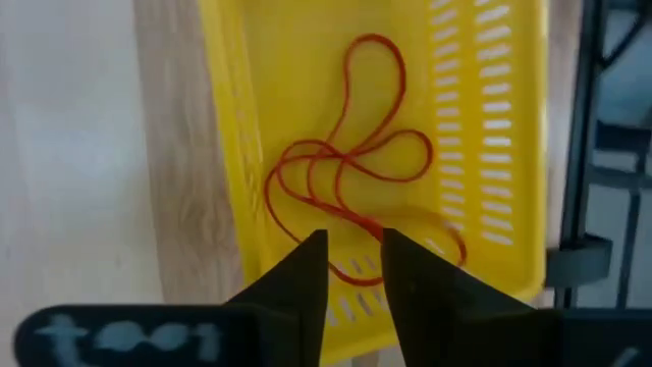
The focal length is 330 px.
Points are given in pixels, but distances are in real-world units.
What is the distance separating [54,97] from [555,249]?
0.268m

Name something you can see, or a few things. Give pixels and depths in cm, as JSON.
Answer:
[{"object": "bin", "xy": [509, 133], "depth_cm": 12.7}]

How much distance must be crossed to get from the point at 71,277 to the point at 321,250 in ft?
0.374

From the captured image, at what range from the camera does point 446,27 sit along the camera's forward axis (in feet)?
0.483

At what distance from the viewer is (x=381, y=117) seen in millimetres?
158

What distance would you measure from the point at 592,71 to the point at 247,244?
22.4 cm

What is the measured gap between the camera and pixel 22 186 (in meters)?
0.124

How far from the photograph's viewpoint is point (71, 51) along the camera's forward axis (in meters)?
0.122

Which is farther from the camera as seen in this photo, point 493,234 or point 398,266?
point 493,234

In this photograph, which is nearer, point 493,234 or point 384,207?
point 493,234

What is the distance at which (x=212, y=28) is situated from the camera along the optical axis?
0.084 meters

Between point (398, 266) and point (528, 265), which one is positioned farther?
point (528, 265)

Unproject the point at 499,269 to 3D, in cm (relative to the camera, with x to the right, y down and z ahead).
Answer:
(7.1, 3.4, 13.6)

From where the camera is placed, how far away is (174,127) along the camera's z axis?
13.6 cm

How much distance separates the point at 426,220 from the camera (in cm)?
16.7

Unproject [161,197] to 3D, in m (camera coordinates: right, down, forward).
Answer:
(-0.070, 0.004, 0.138)

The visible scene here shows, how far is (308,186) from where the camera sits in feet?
0.502

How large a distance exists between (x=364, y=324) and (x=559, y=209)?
159mm
